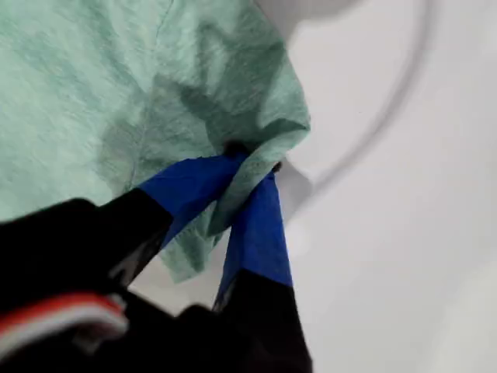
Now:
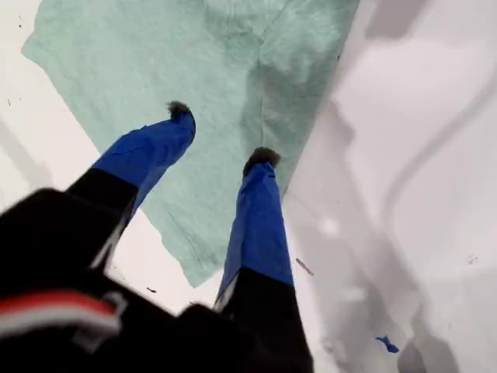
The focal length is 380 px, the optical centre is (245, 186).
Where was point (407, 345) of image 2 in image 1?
out of view
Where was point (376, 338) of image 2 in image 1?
out of view
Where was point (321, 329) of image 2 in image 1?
out of view
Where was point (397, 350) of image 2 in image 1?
out of view
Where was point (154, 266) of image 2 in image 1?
out of view
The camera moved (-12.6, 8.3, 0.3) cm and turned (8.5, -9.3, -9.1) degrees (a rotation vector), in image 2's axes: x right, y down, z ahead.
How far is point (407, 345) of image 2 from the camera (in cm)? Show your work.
In image 1: out of view, so can't triangulate
Depth ≈ 24.5 cm
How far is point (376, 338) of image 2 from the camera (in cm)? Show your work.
In image 1: out of view, so can't triangulate
Depth ≈ 25.3 cm
